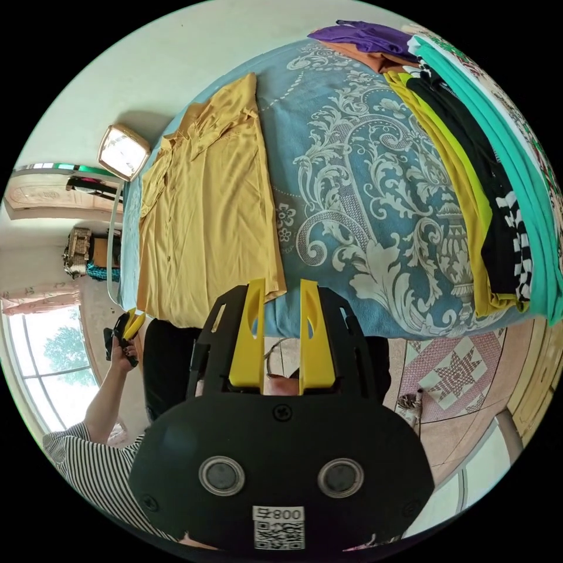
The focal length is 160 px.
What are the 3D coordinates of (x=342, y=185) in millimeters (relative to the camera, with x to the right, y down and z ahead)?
(67, -112, 158)

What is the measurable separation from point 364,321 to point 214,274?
0.737ft

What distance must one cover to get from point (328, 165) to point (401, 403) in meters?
0.863

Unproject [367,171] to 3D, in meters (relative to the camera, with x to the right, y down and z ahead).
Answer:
(0.093, -0.127, 0.142)

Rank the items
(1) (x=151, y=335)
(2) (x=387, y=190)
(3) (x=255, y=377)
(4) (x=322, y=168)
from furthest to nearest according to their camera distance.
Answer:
(1) (x=151, y=335), (4) (x=322, y=168), (2) (x=387, y=190), (3) (x=255, y=377)

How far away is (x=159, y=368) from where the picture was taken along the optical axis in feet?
1.054

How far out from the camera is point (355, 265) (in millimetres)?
153

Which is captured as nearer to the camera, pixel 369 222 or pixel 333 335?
pixel 333 335

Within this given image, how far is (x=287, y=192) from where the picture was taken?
7.52 inches

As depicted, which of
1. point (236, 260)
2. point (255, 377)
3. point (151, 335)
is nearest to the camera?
point (255, 377)

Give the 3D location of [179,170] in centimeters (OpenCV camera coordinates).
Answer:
(-28.5, -31.2, 32.7)

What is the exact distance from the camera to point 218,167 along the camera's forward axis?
24.8 centimetres

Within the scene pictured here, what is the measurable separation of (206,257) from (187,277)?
73mm

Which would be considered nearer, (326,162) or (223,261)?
(326,162)

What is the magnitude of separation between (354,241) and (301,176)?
0.357 ft

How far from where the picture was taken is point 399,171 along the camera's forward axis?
123 millimetres

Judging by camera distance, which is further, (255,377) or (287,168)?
(287,168)

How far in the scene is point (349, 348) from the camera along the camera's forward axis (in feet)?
0.233

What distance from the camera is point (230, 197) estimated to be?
233mm

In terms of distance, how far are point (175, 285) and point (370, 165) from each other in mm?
408

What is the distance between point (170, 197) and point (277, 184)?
340 millimetres

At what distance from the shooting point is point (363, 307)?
15.0cm

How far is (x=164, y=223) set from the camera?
1.153 feet
